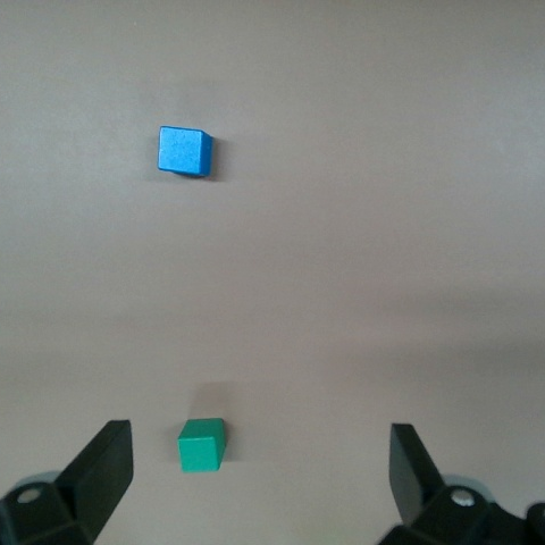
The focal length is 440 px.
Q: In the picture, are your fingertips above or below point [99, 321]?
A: The fingertips appear below point [99, 321] in the picture.
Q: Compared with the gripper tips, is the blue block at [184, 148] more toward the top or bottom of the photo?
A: The blue block at [184, 148] is closer to the top edge than the gripper tips.
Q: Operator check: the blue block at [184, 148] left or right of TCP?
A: Horizontally, the blue block at [184, 148] is offset from the gripper to the left.
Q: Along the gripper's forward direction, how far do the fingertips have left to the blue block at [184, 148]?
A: Along where the gripper points, the separation between its tips and the blue block at [184, 148] is 34.4 centimeters.
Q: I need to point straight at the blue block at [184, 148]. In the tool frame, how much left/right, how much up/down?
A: To center the blue block at [184, 148] on the tool axis, the gripper moves 10.8 centimeters left and 16.1 centimeters up.
